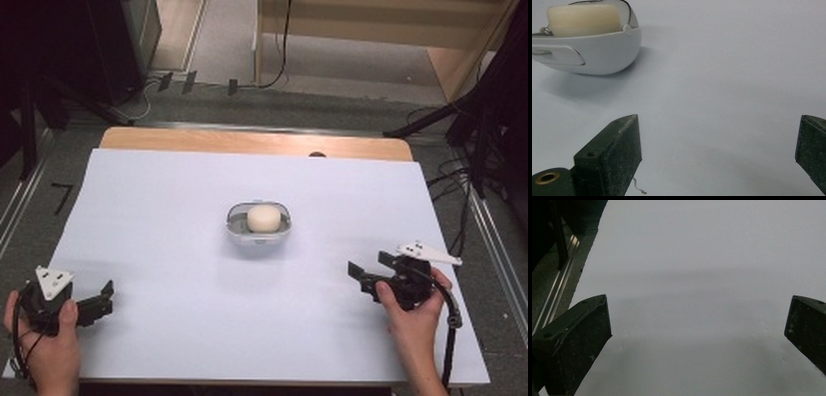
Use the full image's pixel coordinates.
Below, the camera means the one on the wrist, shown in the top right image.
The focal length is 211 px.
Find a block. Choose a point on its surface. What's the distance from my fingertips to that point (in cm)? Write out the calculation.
Where the fingertips would meet: at (718, 128), depth: about 11.2 cm
Block: at (584, 19), depth: about 19.6 cm
Forward = object depth - fingertip depth = 19.6 - 11.2 = 8.4 cm
Right of the fingertips: about -11.9 cm
Down from the fingertips: about -9.7 cm
Distance = sqrt(forward^2 + right^2 + down^2) = sqrt(8.4^2 + (-11.9)^2 + (-9.7)^2) = 17.5 cm
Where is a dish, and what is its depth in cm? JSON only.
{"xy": [589, 47], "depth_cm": 18.5}
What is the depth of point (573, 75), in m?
0.27
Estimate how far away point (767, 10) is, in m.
0.24
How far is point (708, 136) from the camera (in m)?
0.16
